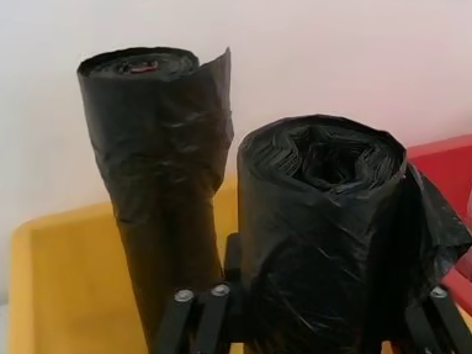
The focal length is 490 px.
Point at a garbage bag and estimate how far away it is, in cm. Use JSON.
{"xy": [351, 236], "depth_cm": 11.7}
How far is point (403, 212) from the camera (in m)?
0.126
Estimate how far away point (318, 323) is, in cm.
13.1
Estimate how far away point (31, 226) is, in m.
0.279
